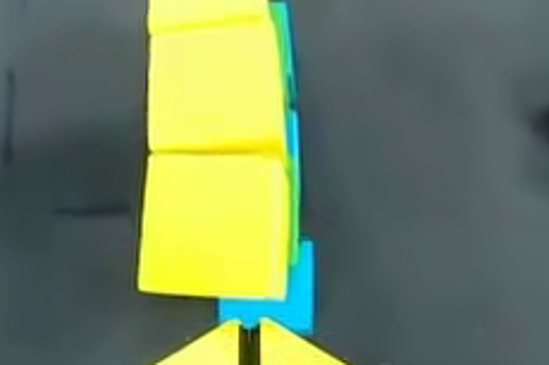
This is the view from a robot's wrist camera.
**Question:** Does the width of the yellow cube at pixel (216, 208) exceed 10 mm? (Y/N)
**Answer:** Y.

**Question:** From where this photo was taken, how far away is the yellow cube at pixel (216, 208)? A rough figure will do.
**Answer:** Approximately 11 cm.

